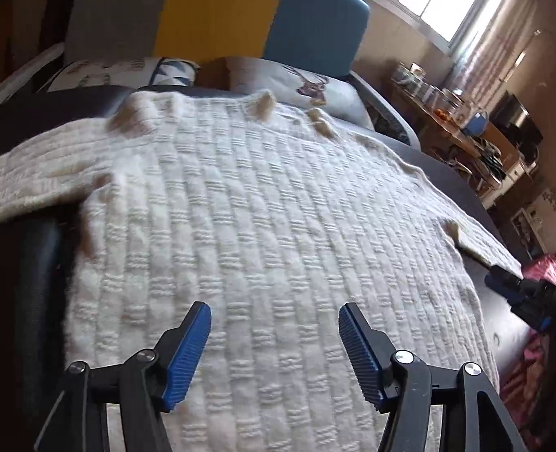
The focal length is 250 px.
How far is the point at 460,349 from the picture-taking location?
0.200 meters

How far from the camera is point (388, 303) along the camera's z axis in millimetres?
206

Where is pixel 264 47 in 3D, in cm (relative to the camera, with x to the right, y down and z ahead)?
(-4.4, -63.8, 72.9)

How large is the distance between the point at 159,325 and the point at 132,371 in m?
0.078

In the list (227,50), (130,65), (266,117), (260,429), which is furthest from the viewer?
(227,50)

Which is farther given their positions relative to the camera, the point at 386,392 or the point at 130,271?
the point at 130,271

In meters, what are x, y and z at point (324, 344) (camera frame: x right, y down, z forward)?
(0.034, 0.084, 0.162)

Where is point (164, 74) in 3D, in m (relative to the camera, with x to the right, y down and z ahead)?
(-0.302, -0.411, 0.538)

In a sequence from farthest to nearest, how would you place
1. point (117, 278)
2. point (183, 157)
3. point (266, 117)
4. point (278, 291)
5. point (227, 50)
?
point (227, 50), point (266, 117), point (183, 157), point (278, 291), point (117, 278)

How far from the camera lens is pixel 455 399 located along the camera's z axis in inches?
2.00

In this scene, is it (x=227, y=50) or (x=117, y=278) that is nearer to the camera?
(x=117, y=278)

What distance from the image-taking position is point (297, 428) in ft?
0.384

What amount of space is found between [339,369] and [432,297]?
151mm

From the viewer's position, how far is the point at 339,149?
35.2cm

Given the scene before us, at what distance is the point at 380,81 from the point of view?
1.187m

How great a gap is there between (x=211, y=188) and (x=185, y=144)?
0.070 m

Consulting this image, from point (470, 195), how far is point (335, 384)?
68.9 cm

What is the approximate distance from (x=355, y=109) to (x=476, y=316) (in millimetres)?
743

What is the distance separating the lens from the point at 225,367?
0.130 m

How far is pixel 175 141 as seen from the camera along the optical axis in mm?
236

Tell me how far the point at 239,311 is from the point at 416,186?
1.218 feet

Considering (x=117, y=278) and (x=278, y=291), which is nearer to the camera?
(x=117, y=278)

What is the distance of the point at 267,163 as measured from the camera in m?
0.267
